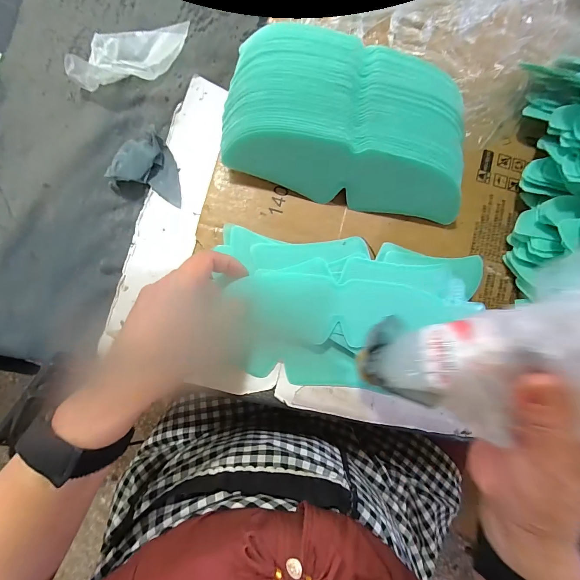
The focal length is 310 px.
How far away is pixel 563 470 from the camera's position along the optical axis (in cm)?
16.9

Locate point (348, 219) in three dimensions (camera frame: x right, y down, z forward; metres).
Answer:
(0.061, -0.073, 0.325)

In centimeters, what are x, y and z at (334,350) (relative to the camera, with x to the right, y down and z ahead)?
(4.5, 6.1, 31.4)

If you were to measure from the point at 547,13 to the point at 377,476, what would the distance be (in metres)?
0.606

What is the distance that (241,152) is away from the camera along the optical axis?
29.0 cm

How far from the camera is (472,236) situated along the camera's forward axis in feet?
1.101

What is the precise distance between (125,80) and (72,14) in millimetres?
87

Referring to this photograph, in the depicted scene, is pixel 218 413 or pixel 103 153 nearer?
pixel 103 153

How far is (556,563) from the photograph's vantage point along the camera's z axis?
186 millimetres

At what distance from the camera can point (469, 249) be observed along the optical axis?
336 mm

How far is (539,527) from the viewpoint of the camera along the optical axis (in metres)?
0.185

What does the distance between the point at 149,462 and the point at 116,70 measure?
438 millimetres

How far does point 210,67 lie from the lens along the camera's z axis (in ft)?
1.088

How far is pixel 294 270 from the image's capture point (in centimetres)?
30.4

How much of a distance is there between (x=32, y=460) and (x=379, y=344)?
0.810 feet

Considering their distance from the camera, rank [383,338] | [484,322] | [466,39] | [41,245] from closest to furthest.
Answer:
[484,322] → [383,338] → [41,245] → [466,39]

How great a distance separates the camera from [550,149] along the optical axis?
0.993 ft

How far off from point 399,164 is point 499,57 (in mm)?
211

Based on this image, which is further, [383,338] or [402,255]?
[402,255]

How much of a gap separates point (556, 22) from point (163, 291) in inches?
20.72

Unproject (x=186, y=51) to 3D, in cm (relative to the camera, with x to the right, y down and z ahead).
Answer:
(-11.0, -25.3, 33.0)

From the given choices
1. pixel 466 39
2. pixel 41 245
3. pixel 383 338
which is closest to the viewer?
pixel 383 338

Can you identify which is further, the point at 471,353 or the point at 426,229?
the point at 426,229
